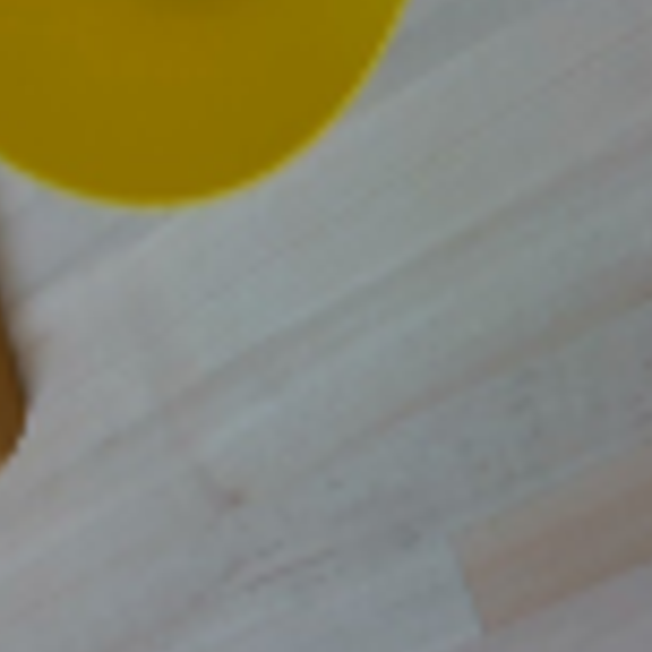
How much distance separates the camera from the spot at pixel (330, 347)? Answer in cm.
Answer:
28.5 centimeters
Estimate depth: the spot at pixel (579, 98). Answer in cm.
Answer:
25.2 centimeters
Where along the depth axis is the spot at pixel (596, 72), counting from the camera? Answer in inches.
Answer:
9.8 inches
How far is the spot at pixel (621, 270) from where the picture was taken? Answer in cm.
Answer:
27.1 centimeters
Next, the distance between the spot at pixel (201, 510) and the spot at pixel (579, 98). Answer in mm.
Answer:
139 millimeters
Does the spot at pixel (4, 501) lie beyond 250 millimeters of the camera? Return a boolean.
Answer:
true
